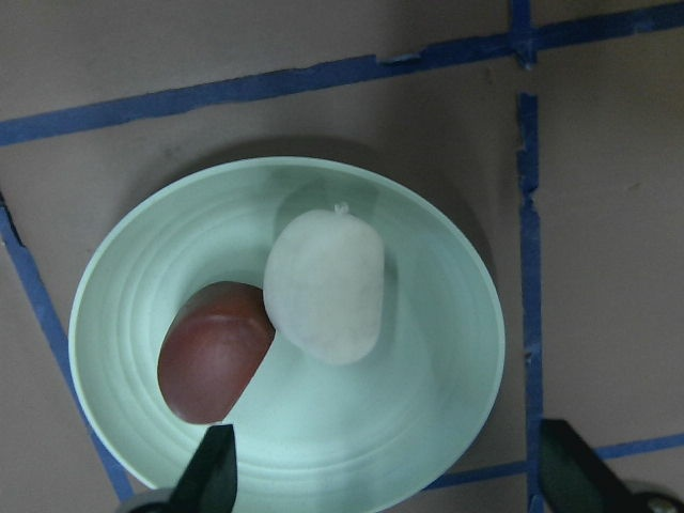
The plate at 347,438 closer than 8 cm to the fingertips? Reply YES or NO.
NO
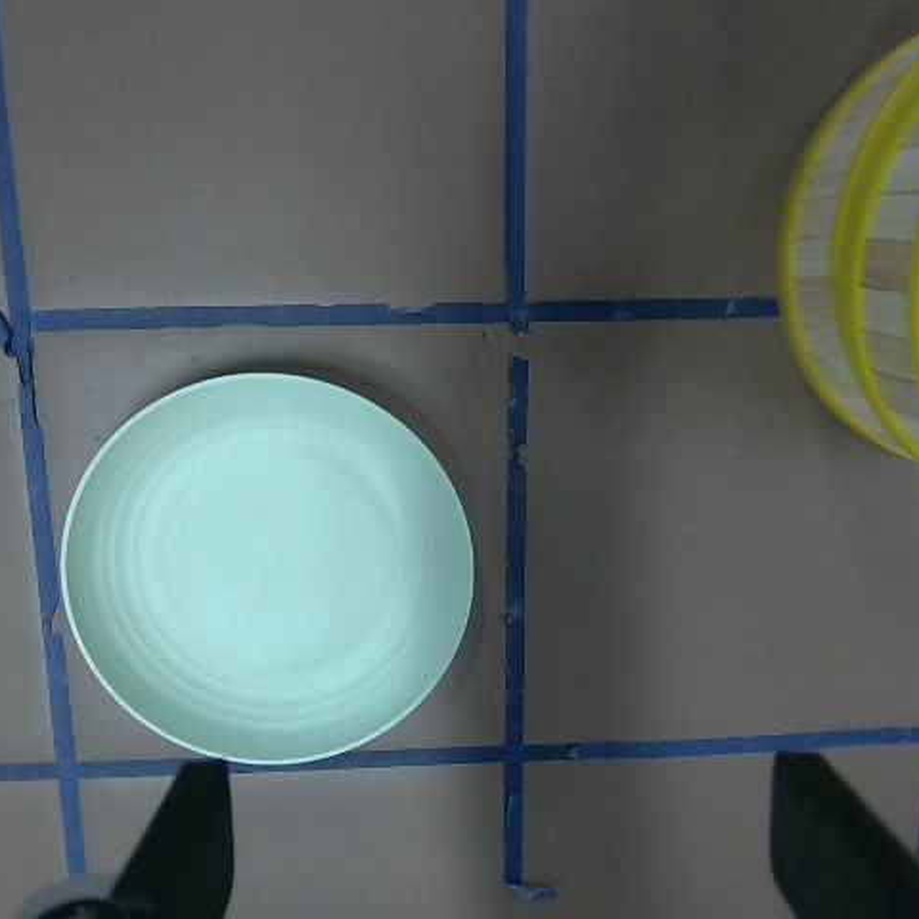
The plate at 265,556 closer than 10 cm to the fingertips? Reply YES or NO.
NO
